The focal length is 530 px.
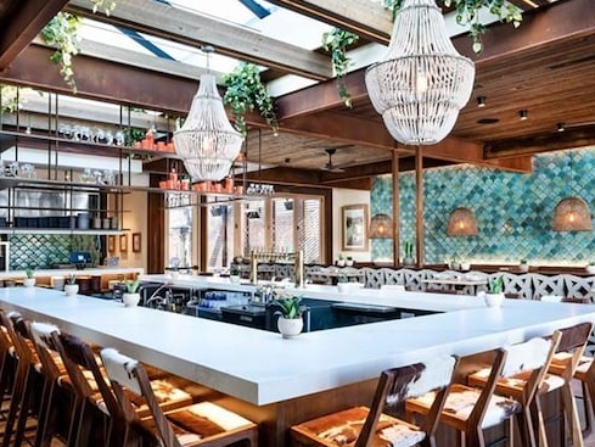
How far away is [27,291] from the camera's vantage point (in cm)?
507

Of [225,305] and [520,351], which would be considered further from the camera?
[225,305]

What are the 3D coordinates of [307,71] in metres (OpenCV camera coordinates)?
(0.09, -1.36, 4.73)

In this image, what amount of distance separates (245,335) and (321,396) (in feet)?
1.67

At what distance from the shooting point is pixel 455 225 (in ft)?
29.3

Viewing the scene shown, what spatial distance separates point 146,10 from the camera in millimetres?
3619

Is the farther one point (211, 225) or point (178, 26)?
point (211, 225)

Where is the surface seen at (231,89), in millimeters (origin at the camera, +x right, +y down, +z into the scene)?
(-660, -1343, 5313)

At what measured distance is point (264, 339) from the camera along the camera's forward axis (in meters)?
2.34

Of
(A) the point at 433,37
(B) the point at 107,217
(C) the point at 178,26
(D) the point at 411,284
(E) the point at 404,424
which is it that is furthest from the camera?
(B) the point at 107,217

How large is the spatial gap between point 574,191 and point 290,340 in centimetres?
746

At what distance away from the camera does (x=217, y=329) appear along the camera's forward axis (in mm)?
2615

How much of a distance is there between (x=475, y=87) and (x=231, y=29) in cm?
257

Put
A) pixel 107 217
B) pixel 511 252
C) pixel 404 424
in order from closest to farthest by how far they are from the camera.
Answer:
pixel 404 424 < pixel 511 252 < pixel 107 217

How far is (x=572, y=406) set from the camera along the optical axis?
107 inches

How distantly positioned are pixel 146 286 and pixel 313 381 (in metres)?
4.23

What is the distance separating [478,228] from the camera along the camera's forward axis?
9380 millimetres

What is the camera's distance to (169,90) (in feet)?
16.3

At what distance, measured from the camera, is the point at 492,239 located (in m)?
9.24

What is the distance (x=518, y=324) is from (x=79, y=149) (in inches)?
209

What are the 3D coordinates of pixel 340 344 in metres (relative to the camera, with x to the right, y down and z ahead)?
(0.18, 0.51, 2.23)

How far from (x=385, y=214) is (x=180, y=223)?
192 inches
